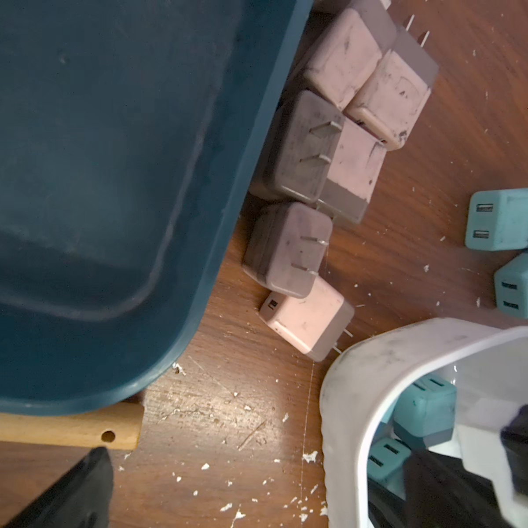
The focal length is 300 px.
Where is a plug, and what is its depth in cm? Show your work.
Position in the image: (290, 239)
Opposite edges: (271, 289), (302, 204)
Size in the image = √((302 − 271)² + (289 − 204)²) = 90 px
Physical size ≈ 4.1 cm
Distance from the camera = focal length × physical size / size in the image = 300 × 4.1 / 90 = 13.7 cm
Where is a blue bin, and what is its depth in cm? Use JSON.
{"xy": [49, 134], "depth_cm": 13.9}
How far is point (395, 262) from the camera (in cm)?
22.2
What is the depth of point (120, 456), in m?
0.18
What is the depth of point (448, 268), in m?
0.24
